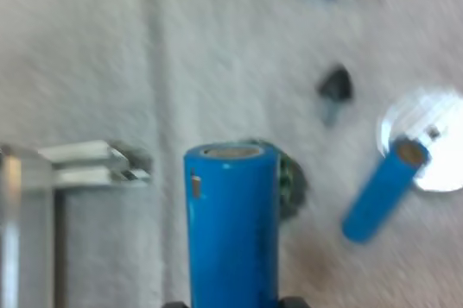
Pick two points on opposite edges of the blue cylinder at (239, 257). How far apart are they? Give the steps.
Real size ≈ 1.4 cm
Edges: (189, 257), (276, 257)
Apparent size = 276 - 189 = 87 px
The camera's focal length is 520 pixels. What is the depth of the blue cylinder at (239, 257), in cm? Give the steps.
Depth = focal length * real size / apparent size = 520 * 1.4 / 87 = 8.4 cm
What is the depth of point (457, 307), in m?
0.251
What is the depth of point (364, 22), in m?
0.283
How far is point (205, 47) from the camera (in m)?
0.317
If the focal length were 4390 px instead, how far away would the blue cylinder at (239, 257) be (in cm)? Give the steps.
Depth = focal length * real size / apparent size = 4390 * 1.4 / 87 = 70.6 cm
